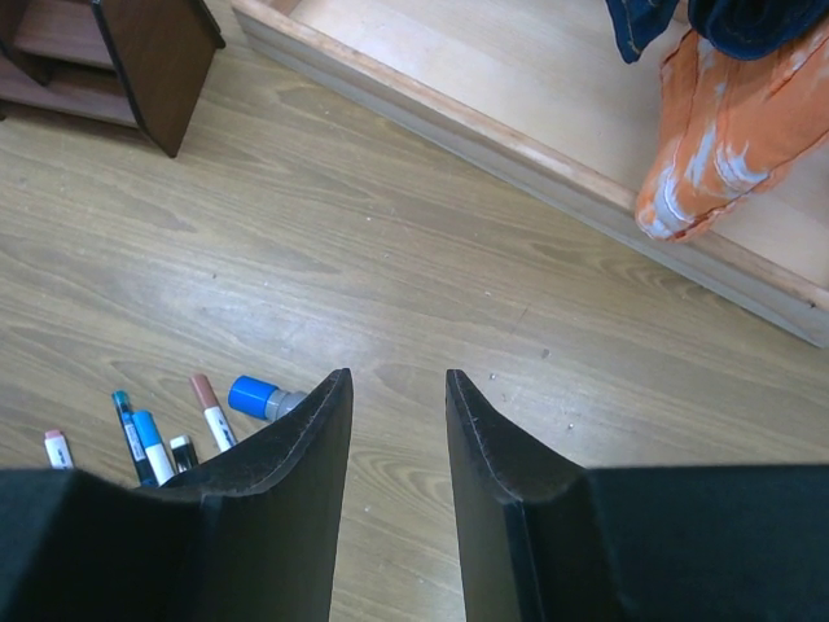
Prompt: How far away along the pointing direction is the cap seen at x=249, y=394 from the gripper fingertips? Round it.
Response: 12 cm in the pointing direction.

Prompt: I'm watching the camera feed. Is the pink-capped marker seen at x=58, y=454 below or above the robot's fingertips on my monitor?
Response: The pink-capped marker seen at x=58, y=454 appears below the robot's fingertips in the picture.

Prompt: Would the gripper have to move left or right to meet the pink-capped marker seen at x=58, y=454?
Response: Looks like left.

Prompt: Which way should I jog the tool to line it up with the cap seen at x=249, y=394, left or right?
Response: Left, I think.

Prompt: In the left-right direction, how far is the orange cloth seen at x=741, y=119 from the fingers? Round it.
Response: That's 17 cm to the right.

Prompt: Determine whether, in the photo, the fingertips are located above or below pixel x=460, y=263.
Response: The fingertips appear below pixel x=460, y=263 in the photo.

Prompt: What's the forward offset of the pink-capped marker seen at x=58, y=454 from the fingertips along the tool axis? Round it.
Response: 9 cm.

